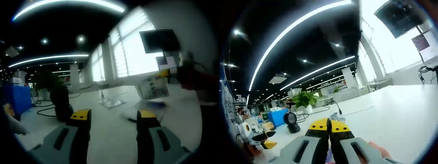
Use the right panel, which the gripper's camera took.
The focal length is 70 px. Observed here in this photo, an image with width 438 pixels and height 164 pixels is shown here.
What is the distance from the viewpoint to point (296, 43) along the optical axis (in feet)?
6.658

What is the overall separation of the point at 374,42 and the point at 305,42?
230.4cm

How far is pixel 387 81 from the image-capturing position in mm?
1381

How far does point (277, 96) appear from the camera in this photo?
477.2cm

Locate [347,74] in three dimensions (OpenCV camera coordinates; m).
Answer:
(1.084, -0.739, 5.336)

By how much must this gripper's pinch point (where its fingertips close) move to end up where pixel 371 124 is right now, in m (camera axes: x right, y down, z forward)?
(0.145, 0.110, 0.105)

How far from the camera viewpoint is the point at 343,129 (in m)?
0.075

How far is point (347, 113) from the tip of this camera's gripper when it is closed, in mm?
394

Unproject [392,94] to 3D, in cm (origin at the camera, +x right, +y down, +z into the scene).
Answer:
(49.4, 7.9, 44.0)

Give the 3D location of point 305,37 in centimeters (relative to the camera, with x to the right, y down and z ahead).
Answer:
(-91.5, -159.5, 197.5)

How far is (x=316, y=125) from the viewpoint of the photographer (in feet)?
0.269

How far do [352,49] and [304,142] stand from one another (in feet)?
13.015

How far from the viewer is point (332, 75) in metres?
5.461

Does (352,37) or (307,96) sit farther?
(352,37)

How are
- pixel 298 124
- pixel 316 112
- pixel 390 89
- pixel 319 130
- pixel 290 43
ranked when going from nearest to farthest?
pixel 319 130 → pixel 298 124 → pixel 390 89 → pixel 316 112 → pixel 290 43

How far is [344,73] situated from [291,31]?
14.737ft

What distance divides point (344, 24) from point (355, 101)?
2.462 m

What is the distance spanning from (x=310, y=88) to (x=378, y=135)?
5.451 meters

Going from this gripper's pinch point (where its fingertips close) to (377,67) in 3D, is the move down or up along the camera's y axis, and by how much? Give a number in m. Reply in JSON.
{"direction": "up", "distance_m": 0.595}

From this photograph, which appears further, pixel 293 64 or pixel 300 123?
pixel 293 64

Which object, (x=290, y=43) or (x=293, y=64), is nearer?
(x=290, y=43)

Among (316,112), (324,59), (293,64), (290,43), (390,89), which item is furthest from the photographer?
(324,59)

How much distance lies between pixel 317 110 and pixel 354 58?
436.1 cm

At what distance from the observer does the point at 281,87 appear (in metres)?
4.425

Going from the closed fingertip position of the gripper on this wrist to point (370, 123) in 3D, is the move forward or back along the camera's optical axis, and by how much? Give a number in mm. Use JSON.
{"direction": "forward", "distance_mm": 115}

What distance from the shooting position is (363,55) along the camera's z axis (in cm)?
317.4

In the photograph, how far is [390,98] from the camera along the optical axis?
1.281 feet
